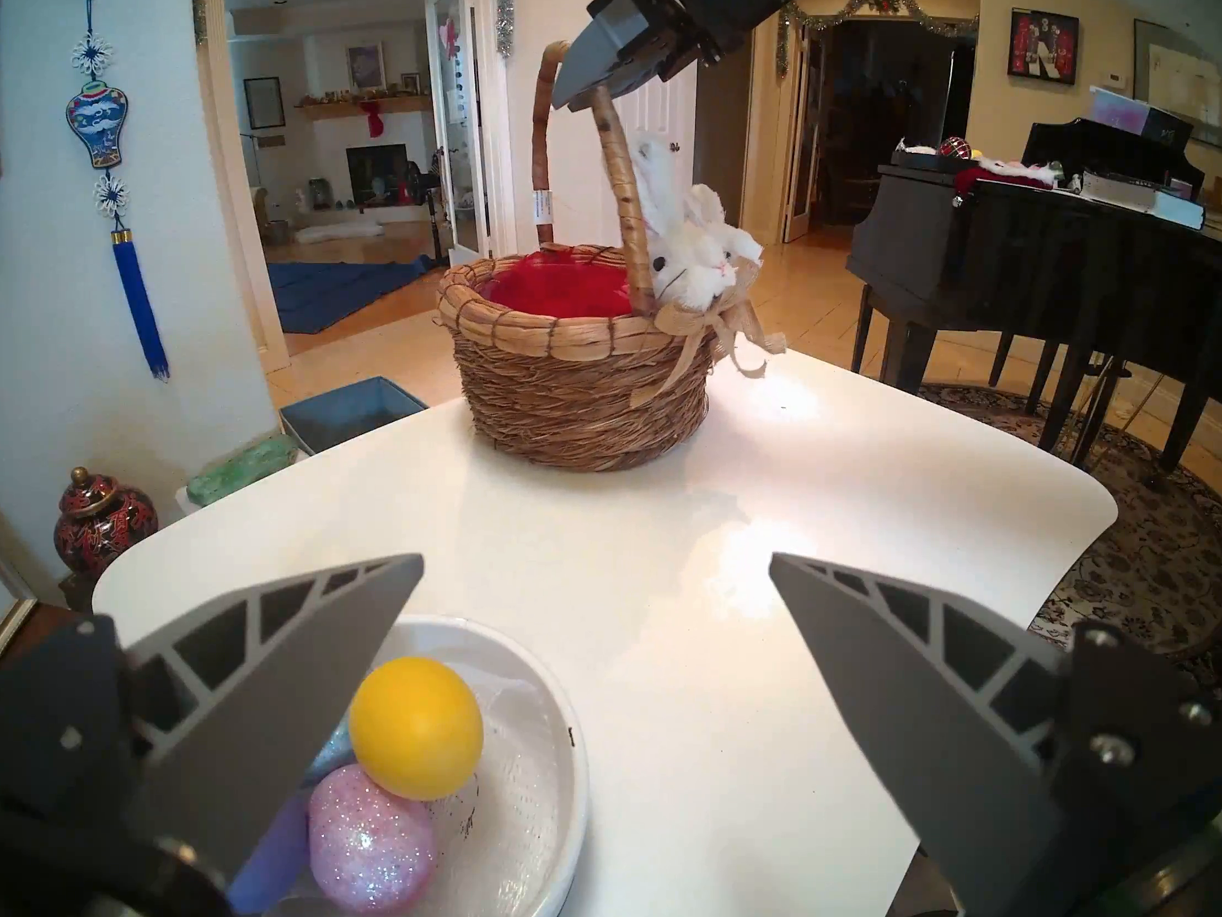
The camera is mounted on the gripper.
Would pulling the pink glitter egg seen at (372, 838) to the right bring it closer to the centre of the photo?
Yes.

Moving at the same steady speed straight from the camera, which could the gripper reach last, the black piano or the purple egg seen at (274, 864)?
The black piano.

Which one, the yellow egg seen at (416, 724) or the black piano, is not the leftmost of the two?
The black piano.

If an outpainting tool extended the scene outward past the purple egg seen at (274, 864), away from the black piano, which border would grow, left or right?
Left.

